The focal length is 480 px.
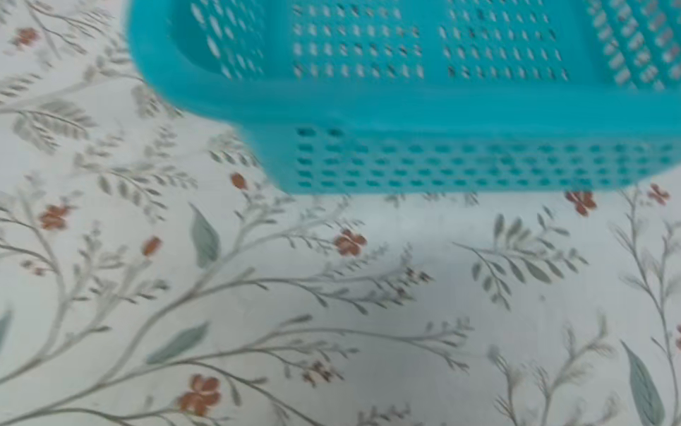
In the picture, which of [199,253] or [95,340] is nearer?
[95,340]

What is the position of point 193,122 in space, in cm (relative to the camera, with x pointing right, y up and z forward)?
(-7.8, 4.5, 25.6)

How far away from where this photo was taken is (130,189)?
23.6 cm

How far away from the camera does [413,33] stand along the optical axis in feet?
0.977

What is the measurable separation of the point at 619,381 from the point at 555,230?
0.237 feet

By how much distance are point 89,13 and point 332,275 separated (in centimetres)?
21.0

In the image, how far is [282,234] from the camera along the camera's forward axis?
23.0cm

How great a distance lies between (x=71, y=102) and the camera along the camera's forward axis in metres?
0.257

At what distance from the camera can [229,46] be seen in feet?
0.657

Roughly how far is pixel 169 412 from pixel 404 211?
0.447ft

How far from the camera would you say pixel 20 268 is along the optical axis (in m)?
0.214

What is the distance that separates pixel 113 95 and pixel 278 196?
0.351ft

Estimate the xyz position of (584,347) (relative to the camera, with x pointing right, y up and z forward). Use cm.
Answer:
(11.4, -5.9, 21.6)

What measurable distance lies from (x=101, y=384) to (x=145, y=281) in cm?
4.3

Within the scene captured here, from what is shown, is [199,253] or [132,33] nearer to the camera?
[132,33]

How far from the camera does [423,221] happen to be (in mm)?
239

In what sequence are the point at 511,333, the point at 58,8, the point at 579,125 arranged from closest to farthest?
1. the point at 579,125
2. the point at 511,333
3. the point at 58,8

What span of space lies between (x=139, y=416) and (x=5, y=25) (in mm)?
226

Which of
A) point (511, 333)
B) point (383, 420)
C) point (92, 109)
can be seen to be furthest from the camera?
point (92, 109)

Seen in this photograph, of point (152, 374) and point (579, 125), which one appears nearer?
point (579, 125)

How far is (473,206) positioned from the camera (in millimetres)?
245

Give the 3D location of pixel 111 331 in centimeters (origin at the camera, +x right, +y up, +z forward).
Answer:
(-9.8, -4.8, 20.4)

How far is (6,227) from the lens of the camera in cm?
22.2
